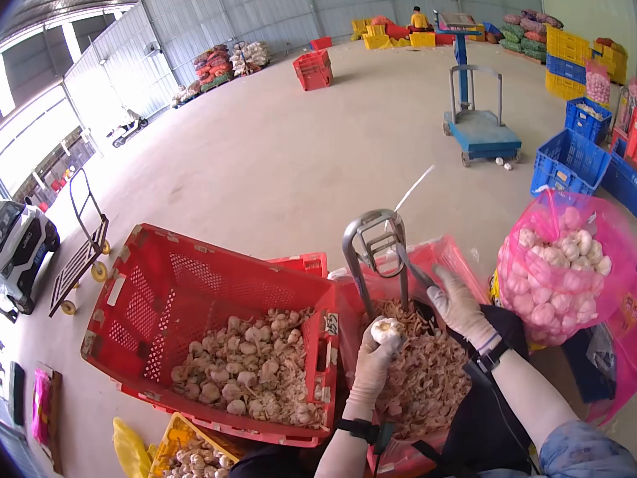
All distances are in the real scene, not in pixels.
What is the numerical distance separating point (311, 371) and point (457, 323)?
1.246 feet

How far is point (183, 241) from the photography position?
0.660m

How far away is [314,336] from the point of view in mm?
659

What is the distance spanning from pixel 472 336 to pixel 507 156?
1751 mm

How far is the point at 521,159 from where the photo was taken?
4.630ft

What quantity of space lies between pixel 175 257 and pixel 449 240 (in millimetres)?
888

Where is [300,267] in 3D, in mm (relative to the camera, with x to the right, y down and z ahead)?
(-63, 97, 888)

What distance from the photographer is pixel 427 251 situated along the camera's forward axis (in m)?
0.778

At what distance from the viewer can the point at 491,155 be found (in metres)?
1.440

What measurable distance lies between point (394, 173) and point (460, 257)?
106.7 cm

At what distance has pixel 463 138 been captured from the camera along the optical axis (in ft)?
4.888

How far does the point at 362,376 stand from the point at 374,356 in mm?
43

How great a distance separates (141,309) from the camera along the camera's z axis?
647 mm

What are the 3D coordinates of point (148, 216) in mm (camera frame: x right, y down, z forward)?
(-1889, -242, 2386)

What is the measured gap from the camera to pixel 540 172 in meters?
1.034

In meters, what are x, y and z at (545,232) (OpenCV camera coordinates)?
(0.521, -0.014, 0.423)

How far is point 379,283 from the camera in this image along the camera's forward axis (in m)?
0.817
